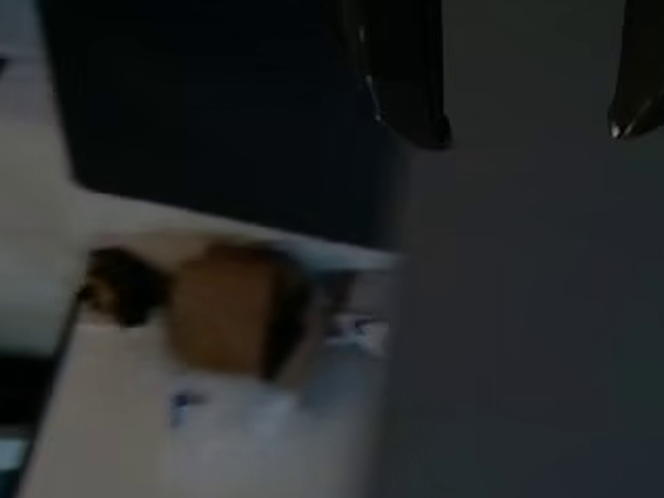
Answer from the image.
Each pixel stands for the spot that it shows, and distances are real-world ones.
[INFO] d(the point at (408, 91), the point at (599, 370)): 5.5 inches
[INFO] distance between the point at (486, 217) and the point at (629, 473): 3.2 inches
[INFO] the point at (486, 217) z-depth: 9.2 inches
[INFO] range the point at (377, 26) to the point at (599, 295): 6.2 inches
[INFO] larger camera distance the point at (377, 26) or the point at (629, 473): the point at (629, 473)
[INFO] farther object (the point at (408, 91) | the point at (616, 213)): the point at (616, 213)
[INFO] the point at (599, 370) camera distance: 8.2 inches
